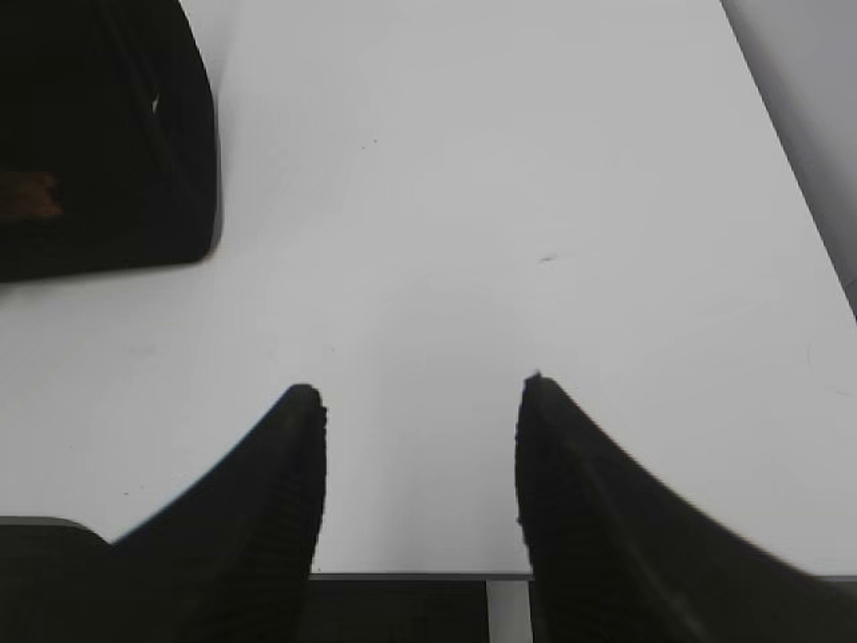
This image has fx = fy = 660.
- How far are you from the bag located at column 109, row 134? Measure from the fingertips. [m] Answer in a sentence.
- The Euclidean distance from the gripper fingertips to the bag located at column 109, row 134 is 0.27 m.
